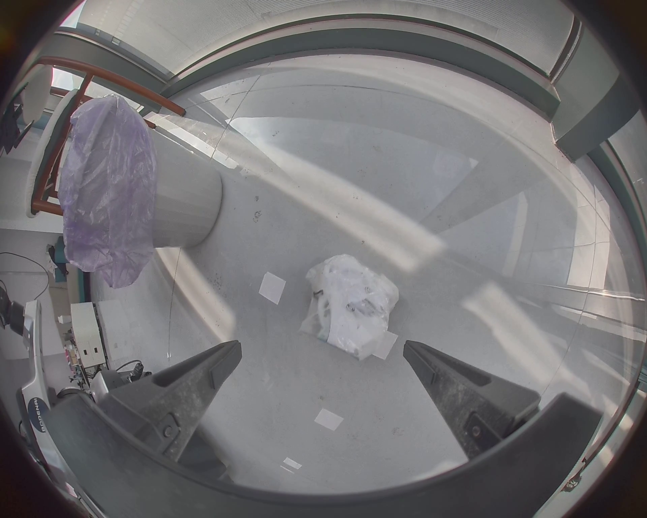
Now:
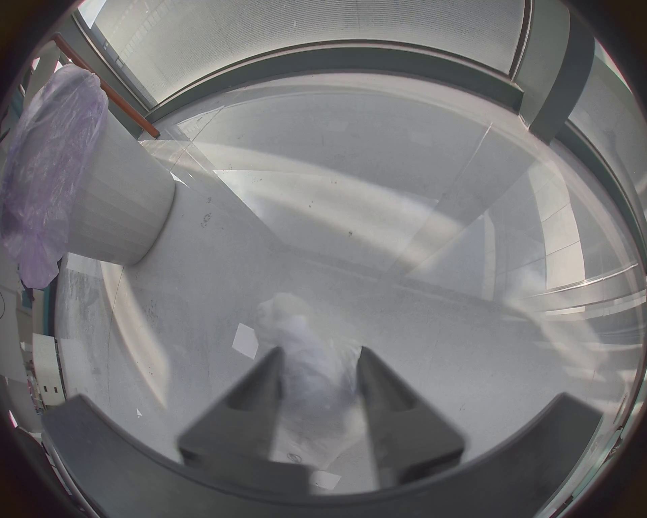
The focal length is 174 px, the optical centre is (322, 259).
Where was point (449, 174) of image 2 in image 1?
[451, 195]
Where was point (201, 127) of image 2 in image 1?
[231, 112]
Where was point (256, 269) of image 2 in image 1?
[300, 259]
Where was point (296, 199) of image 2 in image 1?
[328, 208]
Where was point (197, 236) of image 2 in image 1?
[251, 229]
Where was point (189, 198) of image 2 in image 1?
[237, 193]
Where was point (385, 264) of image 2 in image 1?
[384, 265]
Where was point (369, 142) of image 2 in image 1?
[389, 157]
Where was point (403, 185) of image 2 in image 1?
[409, 204]
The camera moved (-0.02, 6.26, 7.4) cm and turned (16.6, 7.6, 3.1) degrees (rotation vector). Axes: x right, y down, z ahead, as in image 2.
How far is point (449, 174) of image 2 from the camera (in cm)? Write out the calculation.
In image 1: (451, 195)
Lens distortion: too large to triangulate
Depth by eye ≈ 15.3 cm
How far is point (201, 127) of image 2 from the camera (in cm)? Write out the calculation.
In image 1: (231, 112)
Lens distortion: too large to triangulate
Depth by eye ≈ 27.9 cm
